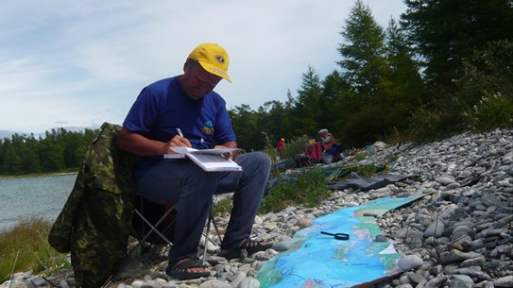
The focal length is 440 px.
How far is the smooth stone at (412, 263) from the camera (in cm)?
230.9
